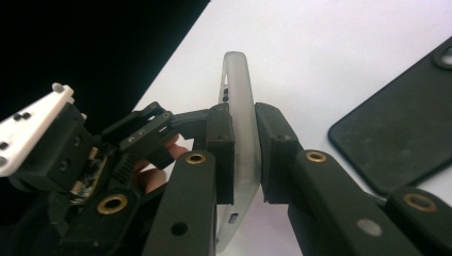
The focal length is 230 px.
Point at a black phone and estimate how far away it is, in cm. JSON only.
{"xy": [405, 139], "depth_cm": 17.9}
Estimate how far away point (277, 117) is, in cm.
9.7
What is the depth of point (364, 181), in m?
0.19
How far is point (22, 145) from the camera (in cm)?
12.1
